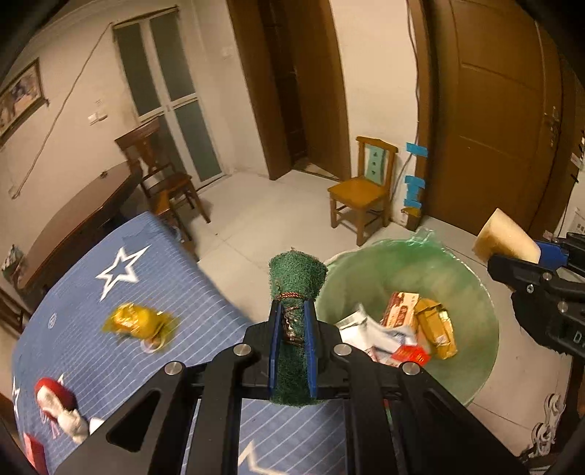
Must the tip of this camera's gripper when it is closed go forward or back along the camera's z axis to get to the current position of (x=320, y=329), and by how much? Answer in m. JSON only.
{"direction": "back", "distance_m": 0.040}

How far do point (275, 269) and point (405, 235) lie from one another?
1286 millimetres

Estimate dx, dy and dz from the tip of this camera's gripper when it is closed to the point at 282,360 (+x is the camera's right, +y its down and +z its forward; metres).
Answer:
(-0.004, 0.015, -0.039)

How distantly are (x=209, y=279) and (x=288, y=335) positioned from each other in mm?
252

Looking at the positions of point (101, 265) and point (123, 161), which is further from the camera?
point (123, 161)

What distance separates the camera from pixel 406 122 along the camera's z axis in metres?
0.870

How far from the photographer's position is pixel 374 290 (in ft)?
1.081

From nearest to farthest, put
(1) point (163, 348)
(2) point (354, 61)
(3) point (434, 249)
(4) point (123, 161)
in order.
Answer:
(1) point (163, 348) < (3) point (434, 249) < (2) point (354, 61) < (4) point (123, 161)

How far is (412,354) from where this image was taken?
201mm

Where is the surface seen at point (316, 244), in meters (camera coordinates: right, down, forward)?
(0.143, -0.025, 1.321)

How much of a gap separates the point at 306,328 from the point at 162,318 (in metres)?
0.245

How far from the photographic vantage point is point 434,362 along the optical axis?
24.0cm

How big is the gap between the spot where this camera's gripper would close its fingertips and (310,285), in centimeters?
1.9

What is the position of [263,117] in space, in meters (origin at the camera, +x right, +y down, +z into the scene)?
(-0.245, -1.093, 1.634)

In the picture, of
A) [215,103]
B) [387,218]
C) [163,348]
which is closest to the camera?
[163,348]

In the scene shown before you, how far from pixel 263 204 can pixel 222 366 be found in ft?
5.699

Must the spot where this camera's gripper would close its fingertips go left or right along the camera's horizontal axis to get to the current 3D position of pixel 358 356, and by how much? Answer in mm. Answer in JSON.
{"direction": "right", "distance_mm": 23}

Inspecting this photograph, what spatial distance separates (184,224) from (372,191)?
4.898ft

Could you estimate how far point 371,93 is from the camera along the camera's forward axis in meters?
0.889

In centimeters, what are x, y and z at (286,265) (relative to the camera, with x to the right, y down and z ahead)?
(-0.4, 1.0, 13.0)

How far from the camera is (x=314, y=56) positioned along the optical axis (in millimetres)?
1221

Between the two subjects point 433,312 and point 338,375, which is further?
point 433,312

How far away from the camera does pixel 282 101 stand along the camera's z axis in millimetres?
1708

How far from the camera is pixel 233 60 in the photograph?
1.308 m

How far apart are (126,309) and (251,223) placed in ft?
4.563

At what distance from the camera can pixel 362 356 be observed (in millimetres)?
70
